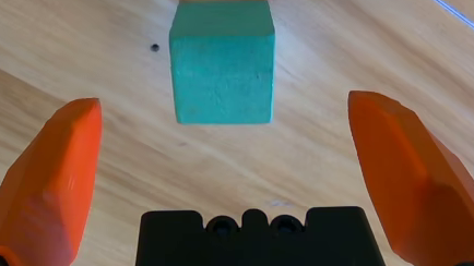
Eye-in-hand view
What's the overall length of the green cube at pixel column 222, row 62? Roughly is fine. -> It's 2 inches long.
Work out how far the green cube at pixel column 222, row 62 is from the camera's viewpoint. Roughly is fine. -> Roughly 6 inches.
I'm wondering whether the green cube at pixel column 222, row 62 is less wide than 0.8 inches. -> no
